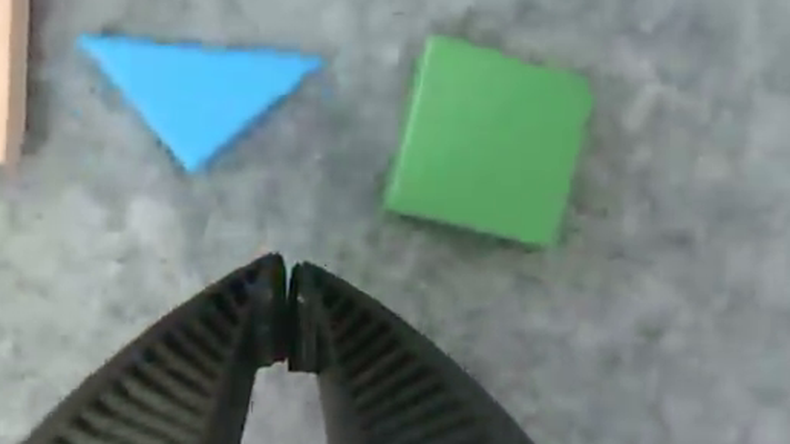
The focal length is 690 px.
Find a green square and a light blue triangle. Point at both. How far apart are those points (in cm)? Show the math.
Green square: pixel (496, 123), depth ~ 13.8 cm
Light blue triangle: pixel (196, 95), depth ~ 13.4 cm
Gap in the image plane ~ 5.9 cm
Depth gap = 13.8 - 13.4 = 0.4 cm
Total distance = sqrt(gap in the image plane**2 + depth gap**2) = sqrt(5.9**2 + 0.4**2) = 5.9 cm
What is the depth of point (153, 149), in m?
0.142
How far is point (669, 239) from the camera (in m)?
0.151
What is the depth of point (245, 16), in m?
0.144
